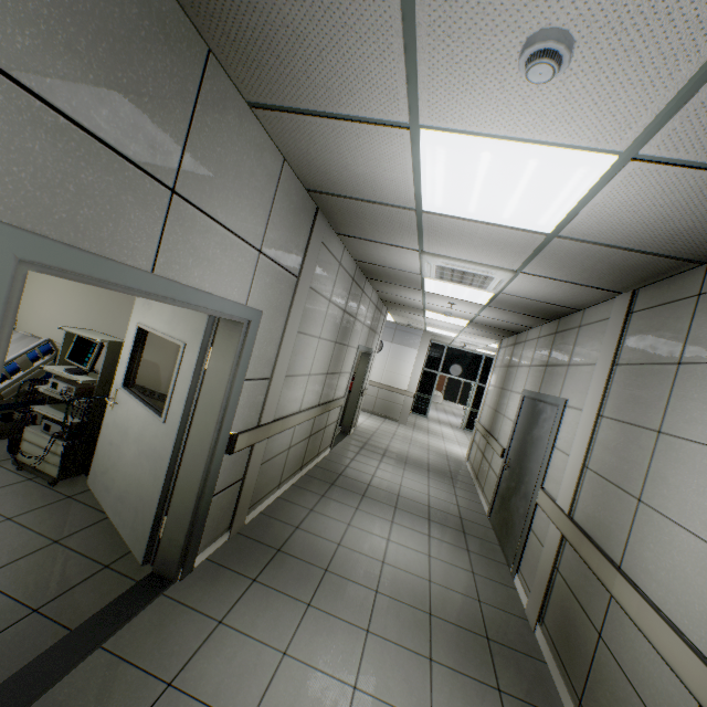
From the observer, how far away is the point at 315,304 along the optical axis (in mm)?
4020

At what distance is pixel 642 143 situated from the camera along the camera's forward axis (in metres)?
1.54

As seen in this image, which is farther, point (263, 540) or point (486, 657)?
point (263, 540)

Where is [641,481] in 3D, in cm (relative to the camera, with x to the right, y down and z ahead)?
(200, 89, 246)

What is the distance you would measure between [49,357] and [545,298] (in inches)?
221

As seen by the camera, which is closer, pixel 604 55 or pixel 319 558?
pixel 604 55

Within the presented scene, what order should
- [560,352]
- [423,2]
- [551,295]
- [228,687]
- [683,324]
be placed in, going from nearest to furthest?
[423,2]
[228,687]
[683,324]
[551,295]
[560,352]

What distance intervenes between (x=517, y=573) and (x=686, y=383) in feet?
9.66

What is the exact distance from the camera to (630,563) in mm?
2344

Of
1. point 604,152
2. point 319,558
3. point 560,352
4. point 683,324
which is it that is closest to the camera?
point 604,152

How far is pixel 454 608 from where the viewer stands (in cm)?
332

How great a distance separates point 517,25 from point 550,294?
335 centimetres

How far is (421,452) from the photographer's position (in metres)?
8.95

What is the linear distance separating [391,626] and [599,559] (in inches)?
66.0

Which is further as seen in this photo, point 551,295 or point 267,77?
point 551,295

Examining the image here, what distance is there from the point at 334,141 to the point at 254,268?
1.01m

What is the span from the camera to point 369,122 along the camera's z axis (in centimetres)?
191

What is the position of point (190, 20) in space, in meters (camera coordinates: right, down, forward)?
(-0.72, -1.47, 1.56)

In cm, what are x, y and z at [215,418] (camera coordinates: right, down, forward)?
(-104, 49, 267)

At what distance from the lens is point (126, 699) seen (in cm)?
186

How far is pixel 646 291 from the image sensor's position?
3057 millimetres

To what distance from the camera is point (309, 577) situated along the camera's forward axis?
3.19m

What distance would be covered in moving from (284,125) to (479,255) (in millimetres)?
2135
